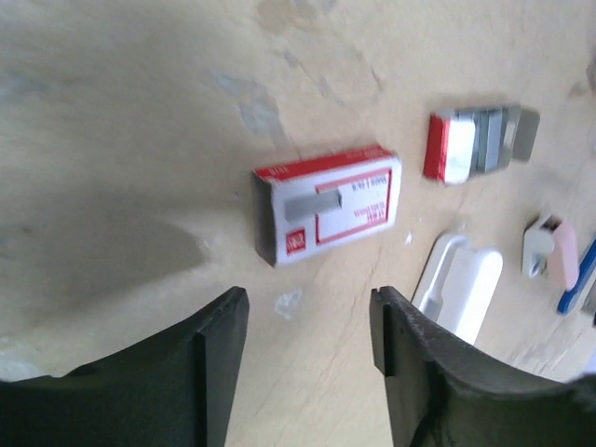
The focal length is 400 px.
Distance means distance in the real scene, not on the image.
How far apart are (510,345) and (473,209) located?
0.739 feet

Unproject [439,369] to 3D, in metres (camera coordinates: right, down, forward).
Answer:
(0.027, 0.028, 0.073)

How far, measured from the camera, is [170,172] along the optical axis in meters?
0.14

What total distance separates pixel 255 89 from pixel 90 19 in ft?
0.18

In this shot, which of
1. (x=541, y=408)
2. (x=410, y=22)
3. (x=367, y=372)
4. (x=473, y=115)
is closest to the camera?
(x=541, y=408)

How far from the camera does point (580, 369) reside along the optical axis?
677 mm

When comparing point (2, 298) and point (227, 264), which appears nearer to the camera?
point (2, 298)

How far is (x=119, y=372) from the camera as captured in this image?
7.2 cm

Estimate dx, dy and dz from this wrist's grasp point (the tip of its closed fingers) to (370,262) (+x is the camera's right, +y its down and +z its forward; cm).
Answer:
(3.4, -0.5, 7.3)

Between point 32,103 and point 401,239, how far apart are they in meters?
0.18

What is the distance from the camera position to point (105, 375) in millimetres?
69

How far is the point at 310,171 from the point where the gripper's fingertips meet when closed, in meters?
0.05

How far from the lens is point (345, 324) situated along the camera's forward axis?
229mm

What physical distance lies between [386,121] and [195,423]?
0.496ft

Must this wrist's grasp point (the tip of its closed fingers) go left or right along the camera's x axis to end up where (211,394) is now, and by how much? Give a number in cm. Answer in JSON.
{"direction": "left", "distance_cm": 2.8}

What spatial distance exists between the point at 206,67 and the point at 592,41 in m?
0.30

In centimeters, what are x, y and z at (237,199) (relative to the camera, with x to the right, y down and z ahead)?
(-2.3, -0.9, 16.1)

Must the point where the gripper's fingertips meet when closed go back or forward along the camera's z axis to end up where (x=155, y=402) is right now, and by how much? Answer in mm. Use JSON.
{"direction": "back", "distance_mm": 76}

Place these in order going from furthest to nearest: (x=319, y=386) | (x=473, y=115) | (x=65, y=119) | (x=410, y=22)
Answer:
(x=319, y=386)
(x=473, y=115)
(x=410, y=22)
(x=65, y=119)

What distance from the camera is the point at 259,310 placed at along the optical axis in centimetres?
18.8

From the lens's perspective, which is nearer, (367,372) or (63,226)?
(63,226)

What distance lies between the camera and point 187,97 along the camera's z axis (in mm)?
136

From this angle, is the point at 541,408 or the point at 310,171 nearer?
the point at 541,408

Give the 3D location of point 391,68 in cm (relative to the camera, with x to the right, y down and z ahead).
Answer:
(4.3, -7.1, 18.0)

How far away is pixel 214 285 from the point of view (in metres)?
0.17

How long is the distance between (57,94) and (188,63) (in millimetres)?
39

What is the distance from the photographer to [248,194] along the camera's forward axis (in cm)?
16.2
